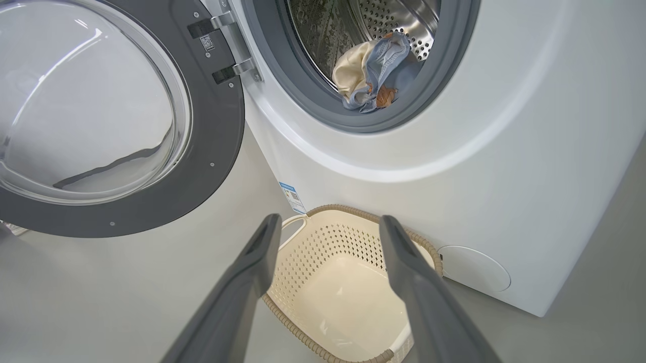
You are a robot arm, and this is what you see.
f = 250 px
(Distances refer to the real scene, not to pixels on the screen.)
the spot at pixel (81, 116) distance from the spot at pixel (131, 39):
12.9 cm
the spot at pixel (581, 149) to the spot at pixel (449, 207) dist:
14.5 cm
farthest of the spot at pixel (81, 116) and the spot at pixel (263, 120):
The spot at pixel (263, 120)
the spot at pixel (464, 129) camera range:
25.2 cm
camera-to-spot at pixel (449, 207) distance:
31.1 cm
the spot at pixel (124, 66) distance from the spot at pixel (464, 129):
44.0 cm
